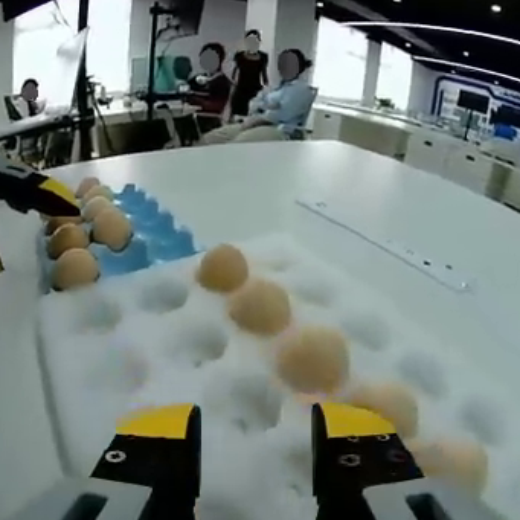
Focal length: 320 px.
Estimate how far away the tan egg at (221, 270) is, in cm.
24.3
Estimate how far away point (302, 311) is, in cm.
22.3
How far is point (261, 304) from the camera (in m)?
0.205
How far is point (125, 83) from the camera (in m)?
3.769
